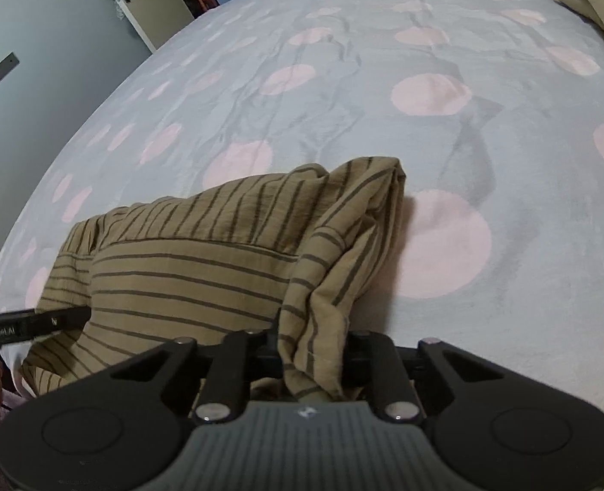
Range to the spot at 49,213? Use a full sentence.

The camera sees the spot at 49,213 at a depth of 47 centimetres.

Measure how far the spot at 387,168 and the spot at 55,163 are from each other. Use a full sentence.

The segment joining the spot at 387,168 and the spot at 55,163 has a length of 93 centimetres.

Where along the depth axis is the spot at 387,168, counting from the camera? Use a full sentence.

The estimated depth of the spot at 387,168 from the camera is 15 centimetres.

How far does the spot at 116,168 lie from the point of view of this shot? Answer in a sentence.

The camera's distance to the spot at 116,168 comes out to 41 centimetres.

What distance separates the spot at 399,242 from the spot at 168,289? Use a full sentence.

The spot at 168,289 lies at a distance from the spot at 399,242 of about 13 centimetres.

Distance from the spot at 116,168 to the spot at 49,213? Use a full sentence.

distance from the spot at 49,213 to the spot at 116,168 is roughly 22 centimetres

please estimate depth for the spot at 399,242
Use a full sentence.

From where the picture was taken, the spot at 399,242 is about 17 centimetres away.

